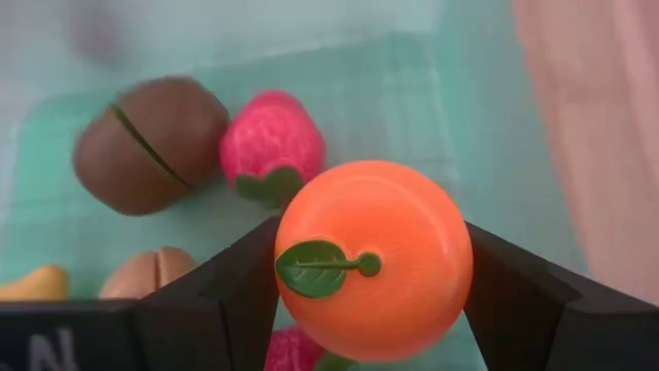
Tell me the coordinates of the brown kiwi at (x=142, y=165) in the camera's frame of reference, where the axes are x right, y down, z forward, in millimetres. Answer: [-71, -8, 128]
